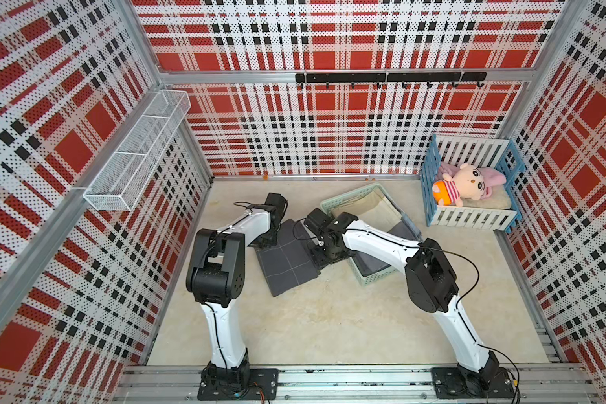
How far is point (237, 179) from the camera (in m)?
1.283
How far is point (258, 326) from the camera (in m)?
0.858
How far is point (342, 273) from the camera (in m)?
0.956
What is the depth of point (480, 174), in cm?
98.8
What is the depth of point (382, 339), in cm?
82.5
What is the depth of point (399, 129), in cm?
112.4
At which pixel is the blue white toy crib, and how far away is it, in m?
(503, 153), 1.113 m
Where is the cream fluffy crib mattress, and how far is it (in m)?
(499, 197), 1.049 m
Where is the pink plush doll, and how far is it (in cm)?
(458, 183), 98.7 cm
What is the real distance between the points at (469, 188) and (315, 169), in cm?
63.1
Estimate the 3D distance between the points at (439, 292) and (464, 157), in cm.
74.7
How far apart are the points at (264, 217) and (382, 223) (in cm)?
45.6
